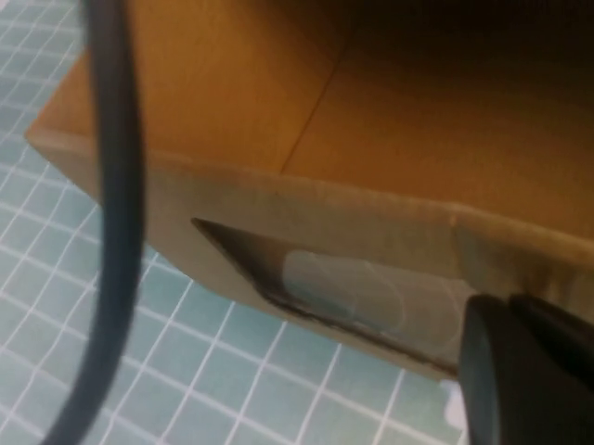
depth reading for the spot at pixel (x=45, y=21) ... 80.4cm
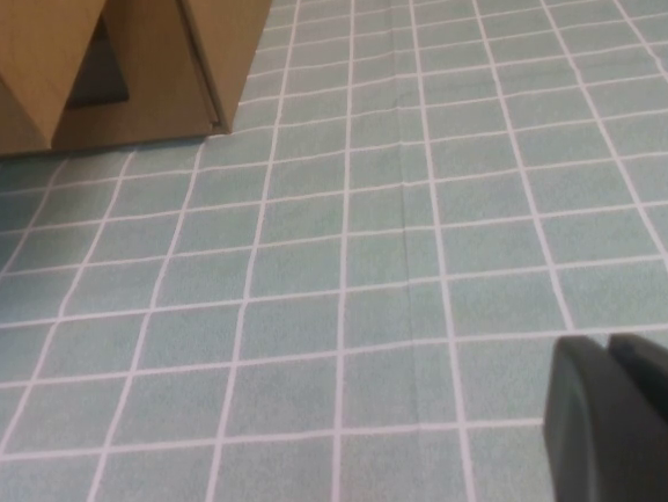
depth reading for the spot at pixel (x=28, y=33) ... 25.0cm
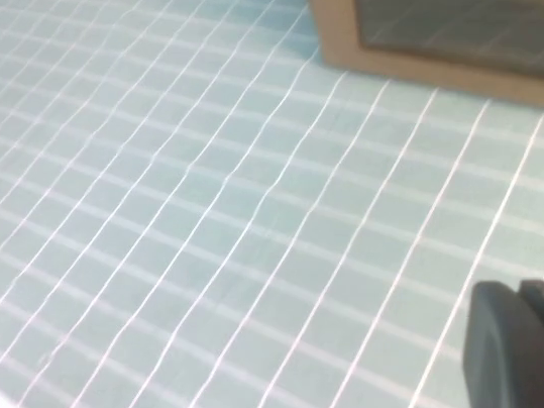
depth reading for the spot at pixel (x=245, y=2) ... 74.8cm
